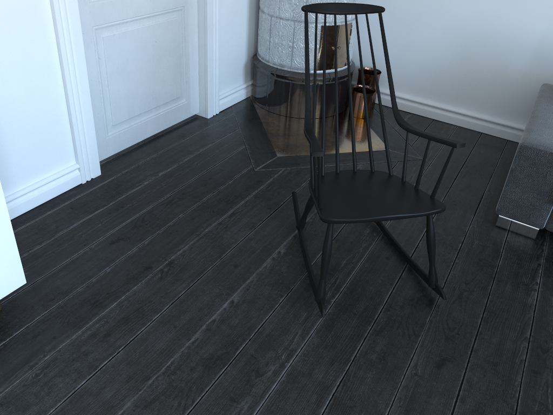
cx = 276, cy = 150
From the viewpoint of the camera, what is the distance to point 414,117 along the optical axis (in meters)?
3.56

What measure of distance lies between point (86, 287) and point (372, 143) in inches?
77.0

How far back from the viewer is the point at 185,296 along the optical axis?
1881 mm

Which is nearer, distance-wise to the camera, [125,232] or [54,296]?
[54,296]

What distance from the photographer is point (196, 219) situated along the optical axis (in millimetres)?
2315

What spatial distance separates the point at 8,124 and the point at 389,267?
1.79 metres

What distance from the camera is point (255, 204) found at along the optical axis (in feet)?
8.05

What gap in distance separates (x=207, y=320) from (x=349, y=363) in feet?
1.78

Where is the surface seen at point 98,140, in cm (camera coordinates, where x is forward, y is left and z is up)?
(262, 98, 6)

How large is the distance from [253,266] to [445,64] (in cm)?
215

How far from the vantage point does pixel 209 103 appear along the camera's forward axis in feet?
10.7

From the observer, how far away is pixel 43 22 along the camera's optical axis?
208 centimetres

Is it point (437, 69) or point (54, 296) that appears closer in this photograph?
point (54, 296)

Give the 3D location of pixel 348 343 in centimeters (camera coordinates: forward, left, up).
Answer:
(173, -26, -70)

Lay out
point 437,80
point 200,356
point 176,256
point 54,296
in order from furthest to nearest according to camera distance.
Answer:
point 437,80, point 176,256, point 54,296, point 200,356

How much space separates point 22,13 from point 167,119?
119 centimetres

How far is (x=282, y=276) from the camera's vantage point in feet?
6.60

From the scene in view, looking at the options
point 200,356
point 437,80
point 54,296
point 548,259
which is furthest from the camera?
point 437,80

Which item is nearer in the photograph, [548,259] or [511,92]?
[548,259]

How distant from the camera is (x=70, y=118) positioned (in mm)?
2342

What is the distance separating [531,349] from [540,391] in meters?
0.18

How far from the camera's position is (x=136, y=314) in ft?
5.87

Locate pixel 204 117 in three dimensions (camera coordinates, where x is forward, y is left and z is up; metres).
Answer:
(3.33, 0.50, 0.23)
